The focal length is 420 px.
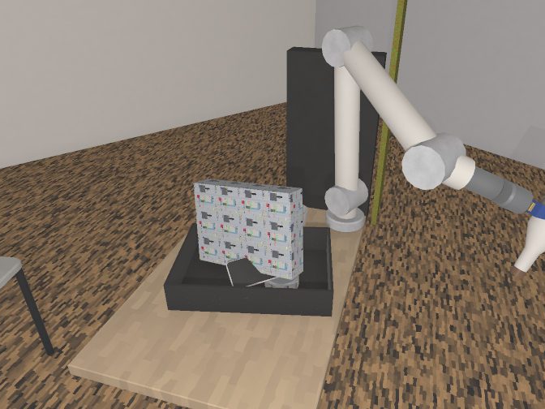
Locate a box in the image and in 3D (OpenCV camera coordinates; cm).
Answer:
(251, 225), at (-5.1, 4.9, 100.3)

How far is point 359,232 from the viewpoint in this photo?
1.264 m

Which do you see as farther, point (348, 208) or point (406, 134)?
point (348, 208)

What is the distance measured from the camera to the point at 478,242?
2371 mm

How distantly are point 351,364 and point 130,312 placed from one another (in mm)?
1005

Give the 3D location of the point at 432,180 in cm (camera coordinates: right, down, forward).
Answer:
(30.7, -4.6, 79.9)

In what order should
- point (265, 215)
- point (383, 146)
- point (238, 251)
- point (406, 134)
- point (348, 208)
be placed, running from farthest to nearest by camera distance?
point (383, 146) > point (348, 208) > point (238, 251) > point (265, 215) > point (406, 134)

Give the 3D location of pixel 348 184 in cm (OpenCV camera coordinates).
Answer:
(21.8, -5.7, 121.1)

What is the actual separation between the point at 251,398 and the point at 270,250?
324 mm

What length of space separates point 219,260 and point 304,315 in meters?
0.263

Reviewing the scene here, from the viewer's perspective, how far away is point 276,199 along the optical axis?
94.7 cm

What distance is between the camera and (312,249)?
1.187 metres

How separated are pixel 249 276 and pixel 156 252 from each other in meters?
1.448

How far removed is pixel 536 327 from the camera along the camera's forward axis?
1808 millimetres

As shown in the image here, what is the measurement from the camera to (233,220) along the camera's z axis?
1027 mm

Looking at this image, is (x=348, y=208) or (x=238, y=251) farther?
(x=348, y=208)

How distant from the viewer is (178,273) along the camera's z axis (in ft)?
3.431

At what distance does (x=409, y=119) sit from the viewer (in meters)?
0.861
